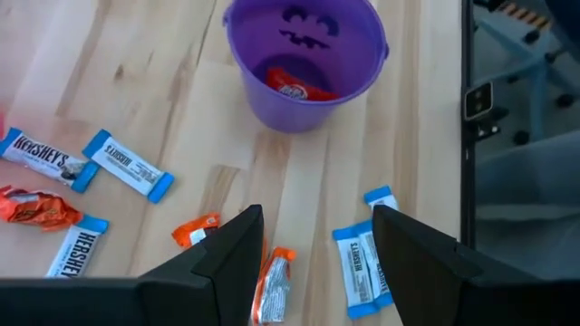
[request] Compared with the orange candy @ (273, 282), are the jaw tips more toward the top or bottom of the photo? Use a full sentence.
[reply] The jaw tips are closer to the top edge than the orange candy @ (273, 282).
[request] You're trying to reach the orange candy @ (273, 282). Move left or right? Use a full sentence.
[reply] Relative to the gripper, the orange candy @ (273, 282) is on the left.
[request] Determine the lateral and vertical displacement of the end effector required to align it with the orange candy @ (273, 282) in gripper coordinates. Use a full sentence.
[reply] Aligning the claw with the orange candy @ (273, 282) in the gripper frame takes 0.030m to the left and 0.159m down.
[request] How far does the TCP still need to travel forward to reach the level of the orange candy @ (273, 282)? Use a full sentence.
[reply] The along-axis distance from the fingertips to the orange candy @ (273, 282) works out to 0.143m.
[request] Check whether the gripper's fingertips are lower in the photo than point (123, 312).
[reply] No.
